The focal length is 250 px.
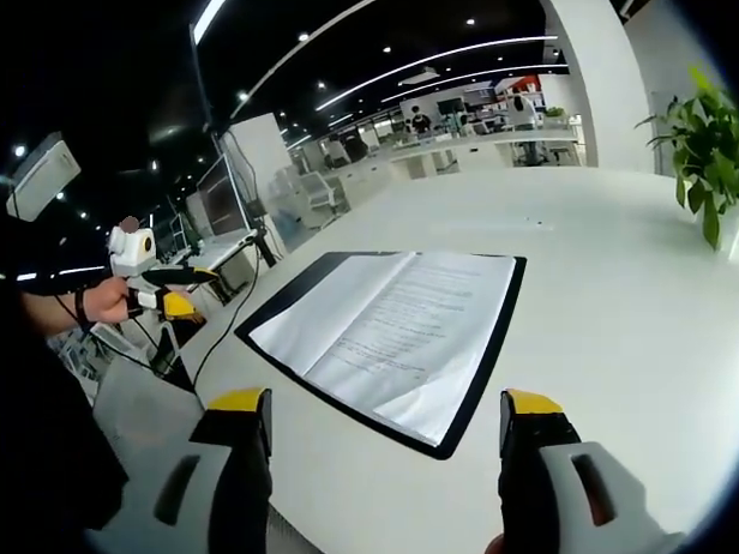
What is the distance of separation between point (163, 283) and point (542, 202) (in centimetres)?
81.7

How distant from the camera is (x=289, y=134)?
4.225 metres

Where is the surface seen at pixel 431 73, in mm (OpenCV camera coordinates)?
(1240, -4326, 3964)

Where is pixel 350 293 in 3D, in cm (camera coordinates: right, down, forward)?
(-3.2, 2.8, 44.0)

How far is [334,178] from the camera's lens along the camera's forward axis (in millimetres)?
3207

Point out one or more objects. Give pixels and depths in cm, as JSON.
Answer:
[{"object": "folder", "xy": [395, 321], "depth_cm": 32.5}]

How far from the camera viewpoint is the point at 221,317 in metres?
0.582

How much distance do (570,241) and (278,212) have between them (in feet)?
14.491

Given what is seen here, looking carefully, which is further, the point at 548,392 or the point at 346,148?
the point at 346,148

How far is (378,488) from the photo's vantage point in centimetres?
15.7

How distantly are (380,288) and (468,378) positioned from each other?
0.722ft

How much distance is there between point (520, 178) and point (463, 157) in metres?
1.653

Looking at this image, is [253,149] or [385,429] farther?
[253,149]

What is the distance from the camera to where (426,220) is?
0.632 metres

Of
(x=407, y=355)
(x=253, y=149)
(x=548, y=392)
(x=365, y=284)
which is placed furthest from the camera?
(x=253, y=149)

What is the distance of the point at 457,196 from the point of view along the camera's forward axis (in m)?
0.722

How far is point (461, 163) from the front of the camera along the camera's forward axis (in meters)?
2.159

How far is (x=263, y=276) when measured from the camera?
2.361 ft
